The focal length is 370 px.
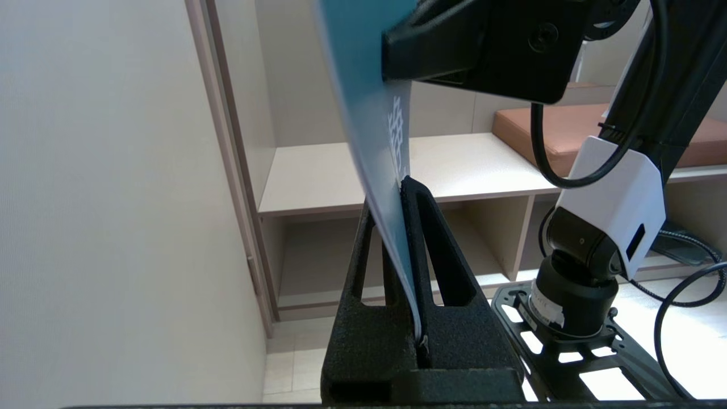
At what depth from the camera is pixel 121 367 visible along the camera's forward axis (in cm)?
37.4

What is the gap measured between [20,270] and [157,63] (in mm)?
352

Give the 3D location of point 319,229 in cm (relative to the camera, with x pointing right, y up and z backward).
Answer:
(-18.6, -8.1, -155.2)

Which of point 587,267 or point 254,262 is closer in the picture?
point 587,267

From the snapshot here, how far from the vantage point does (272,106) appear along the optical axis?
4.278 feet

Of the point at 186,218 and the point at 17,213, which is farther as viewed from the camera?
the point at 186,218

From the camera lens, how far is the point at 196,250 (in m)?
0.593

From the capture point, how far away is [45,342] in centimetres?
28.4

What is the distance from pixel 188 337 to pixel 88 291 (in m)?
0.225

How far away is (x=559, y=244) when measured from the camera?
403mm

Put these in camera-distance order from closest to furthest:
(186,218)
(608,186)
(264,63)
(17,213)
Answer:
(17,213), (608,186), (186,218), (264,63)

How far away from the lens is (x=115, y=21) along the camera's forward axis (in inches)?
16.32

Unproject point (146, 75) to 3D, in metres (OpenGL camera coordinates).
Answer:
(-0.285, 0.177, -0.481)

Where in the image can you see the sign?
[368,113]

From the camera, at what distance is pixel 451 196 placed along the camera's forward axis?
3.397 feet

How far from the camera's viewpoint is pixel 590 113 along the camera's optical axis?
141.1cm

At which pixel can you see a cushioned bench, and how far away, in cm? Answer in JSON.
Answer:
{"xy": [572, 129], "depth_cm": 126.2}

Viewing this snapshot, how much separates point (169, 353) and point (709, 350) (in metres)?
1.388

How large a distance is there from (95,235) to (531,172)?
3.766ft
